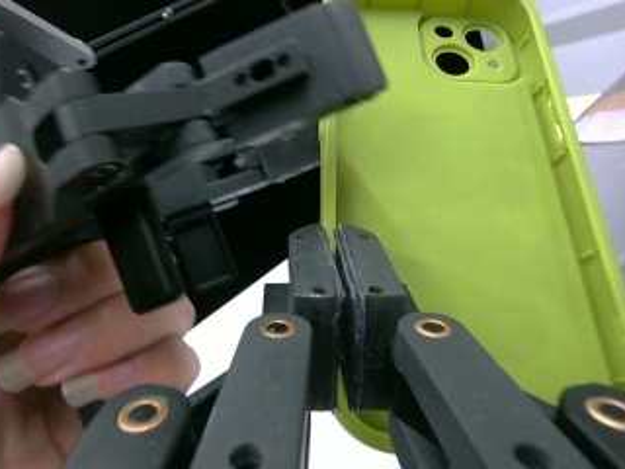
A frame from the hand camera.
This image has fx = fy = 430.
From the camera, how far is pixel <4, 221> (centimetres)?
9.6
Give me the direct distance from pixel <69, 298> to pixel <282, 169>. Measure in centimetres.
8.7
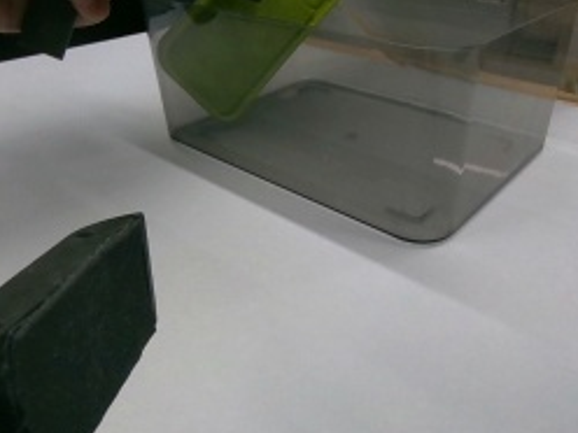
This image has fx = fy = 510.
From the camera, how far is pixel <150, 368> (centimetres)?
19.9
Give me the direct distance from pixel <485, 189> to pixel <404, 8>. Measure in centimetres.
18.1
